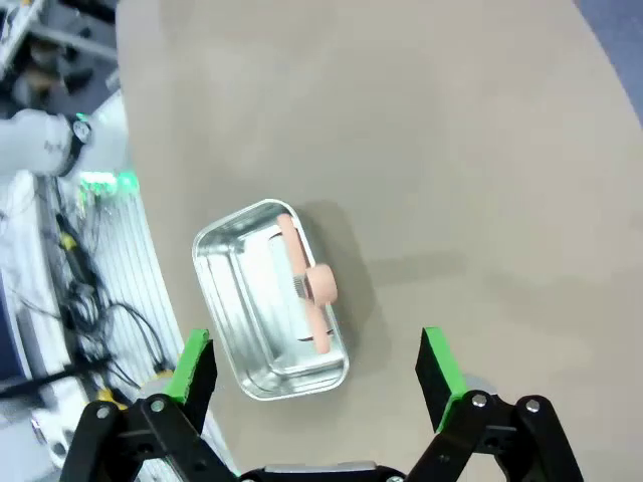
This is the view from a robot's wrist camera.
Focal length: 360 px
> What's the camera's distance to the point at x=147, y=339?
Roughly 68.2cm.
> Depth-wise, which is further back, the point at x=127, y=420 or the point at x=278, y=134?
the point at x=278, y=134
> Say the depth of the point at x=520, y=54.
It's 28.7cm away.
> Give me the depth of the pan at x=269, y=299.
Roughly 40.0cm from the viewpoint.
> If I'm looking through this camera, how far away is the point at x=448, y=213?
It's roughly 32.6cm from the lens.
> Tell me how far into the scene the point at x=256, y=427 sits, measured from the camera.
That's 41.8cm.
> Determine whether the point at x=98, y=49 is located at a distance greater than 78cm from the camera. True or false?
true
